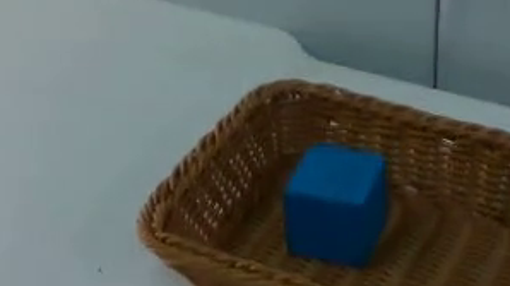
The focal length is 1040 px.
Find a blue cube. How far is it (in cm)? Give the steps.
Location: (336, 194)
Edge pixels: (324, 261), (347, 147)
Span in pixels = √((347 − 324)² + (261 − 147)²) = 116 px
True span ≈ 7.2 cm
Distance = focal length × true span ÷ span in pixels = 1040 × 7.2 ÷ 116 = 64.6 cm
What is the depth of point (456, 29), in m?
0.80
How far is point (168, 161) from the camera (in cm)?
76.4
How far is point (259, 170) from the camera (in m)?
0.70
